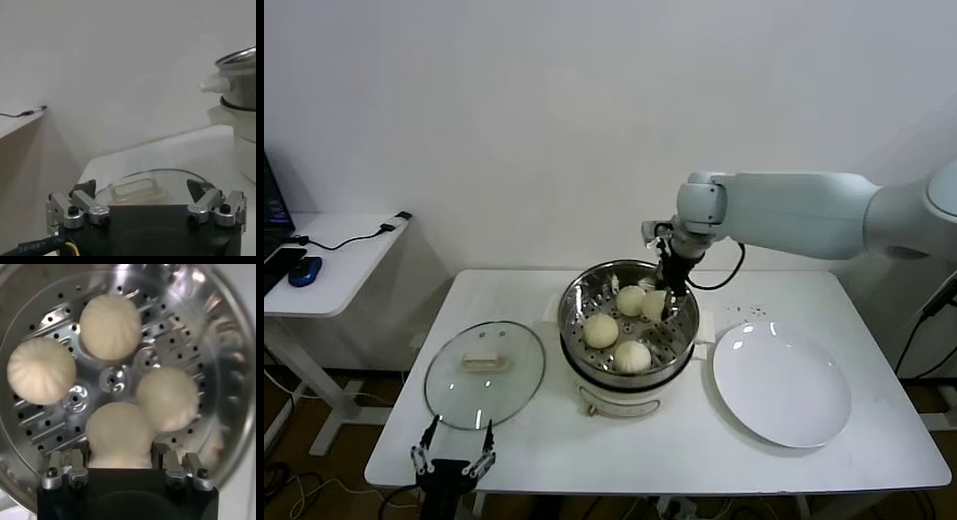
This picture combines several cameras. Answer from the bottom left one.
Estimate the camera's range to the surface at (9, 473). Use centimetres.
Approximately 21 centimetres
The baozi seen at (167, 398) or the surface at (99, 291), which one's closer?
The baozi seen at (167, 398)
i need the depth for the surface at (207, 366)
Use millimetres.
Approximately 303 millimetres
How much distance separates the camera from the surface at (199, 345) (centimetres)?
Approximately 31 centimetres
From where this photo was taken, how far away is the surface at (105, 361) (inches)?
Approximately 11 inches
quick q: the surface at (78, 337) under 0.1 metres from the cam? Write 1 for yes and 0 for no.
0
